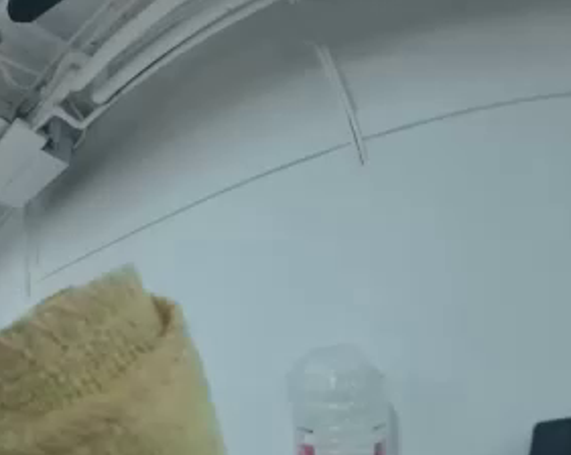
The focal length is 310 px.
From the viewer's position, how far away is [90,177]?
1.950 m

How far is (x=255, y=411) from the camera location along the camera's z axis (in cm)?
97.6

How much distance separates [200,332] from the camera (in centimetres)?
118.6

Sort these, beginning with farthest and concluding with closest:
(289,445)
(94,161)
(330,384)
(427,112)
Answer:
(94,161), (427,112), (289,445), (330,384)

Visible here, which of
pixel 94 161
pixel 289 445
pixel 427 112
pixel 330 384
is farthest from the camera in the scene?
pixel 94 161

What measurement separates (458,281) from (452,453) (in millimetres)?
494

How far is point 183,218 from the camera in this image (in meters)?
1.446

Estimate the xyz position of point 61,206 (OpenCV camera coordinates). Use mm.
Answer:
(-1659, -274, 2035)

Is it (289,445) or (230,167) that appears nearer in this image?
(289,445)

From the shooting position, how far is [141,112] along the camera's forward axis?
1913 mm

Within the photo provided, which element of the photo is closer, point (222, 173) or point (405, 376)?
point (405, 376)

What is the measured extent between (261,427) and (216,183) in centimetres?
105.0

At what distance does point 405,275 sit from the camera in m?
0.994

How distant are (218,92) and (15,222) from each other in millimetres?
2439

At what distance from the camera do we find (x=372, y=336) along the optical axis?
0.955 meters

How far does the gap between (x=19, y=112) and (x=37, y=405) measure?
7.845 feet

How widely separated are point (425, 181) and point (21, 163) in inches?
90.80

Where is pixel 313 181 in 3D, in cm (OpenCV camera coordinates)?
(10.7, -17.0, 124.4)

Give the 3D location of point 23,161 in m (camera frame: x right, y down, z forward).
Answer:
(-1.694, -0.594, 1.695)

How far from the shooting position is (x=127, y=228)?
1596mm

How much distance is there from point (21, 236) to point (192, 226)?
213.0cm

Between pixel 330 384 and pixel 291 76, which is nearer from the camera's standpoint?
pixel 330 384

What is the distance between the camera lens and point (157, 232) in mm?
1486
